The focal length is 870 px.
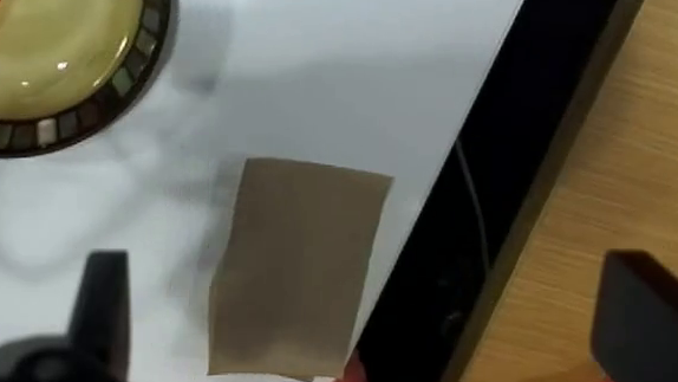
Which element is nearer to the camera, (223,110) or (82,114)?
(82,114)

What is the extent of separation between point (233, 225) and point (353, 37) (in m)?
0.153

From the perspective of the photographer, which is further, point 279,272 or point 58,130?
point 279,272

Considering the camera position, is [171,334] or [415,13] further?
[171,334]

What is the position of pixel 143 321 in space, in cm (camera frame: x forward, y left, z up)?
(62.3, 14.4, -9.6)

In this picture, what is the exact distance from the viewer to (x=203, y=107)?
1.867 ft

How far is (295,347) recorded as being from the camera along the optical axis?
650 millimetres

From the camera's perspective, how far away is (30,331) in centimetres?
61.0

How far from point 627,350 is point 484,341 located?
1.674 ft

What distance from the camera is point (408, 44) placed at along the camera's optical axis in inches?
22.81

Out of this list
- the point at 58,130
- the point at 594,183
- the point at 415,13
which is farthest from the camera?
the point at 594,183

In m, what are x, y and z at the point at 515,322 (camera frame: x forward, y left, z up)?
(0.657, -0.124, -0.095)

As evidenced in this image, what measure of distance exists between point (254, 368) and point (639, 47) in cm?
34.3

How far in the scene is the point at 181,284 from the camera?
616 mm

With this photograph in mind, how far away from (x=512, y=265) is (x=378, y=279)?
0.093m

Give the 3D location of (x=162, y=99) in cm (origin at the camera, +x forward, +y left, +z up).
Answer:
(56.1, 11.7, 6.0)

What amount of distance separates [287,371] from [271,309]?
2.15 inches

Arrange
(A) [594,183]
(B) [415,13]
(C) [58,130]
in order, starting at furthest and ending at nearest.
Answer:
(A) [594,183] > (B) [415,13] > (C) [58,130]

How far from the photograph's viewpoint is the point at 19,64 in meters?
0.520

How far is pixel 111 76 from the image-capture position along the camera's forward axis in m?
0.509

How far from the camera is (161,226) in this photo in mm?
596

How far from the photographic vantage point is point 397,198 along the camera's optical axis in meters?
0.621

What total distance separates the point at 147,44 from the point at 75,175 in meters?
0.126
